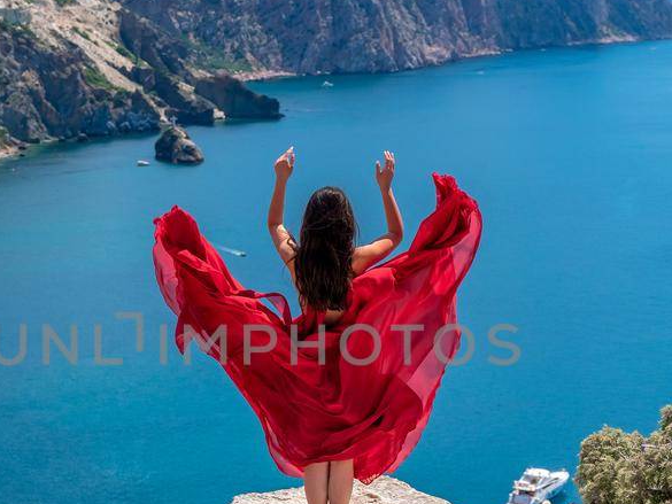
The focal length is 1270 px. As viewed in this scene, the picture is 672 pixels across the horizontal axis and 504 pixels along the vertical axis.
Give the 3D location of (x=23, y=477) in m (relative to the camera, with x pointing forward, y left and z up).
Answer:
(37.78, 9.53, -6.86)

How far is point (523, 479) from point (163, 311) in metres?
25.4

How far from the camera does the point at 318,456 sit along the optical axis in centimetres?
859

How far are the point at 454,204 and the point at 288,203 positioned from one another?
6229cm

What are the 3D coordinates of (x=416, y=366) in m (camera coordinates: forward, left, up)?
(8.63, -0.54, -0.79)

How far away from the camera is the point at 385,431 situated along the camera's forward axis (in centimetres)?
859

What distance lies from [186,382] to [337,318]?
39.5 metres

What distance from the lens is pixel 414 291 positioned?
860cm

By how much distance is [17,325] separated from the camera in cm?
5417

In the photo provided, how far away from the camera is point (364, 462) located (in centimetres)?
885

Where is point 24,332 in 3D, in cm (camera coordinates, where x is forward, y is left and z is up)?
(5128, 1279, -331)

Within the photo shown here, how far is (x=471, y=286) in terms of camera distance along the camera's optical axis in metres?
57.8

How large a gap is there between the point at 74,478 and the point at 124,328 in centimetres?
1809

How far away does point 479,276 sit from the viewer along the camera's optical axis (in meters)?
59.8

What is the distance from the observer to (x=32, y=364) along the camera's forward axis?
165 feet

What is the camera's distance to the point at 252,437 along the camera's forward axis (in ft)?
137
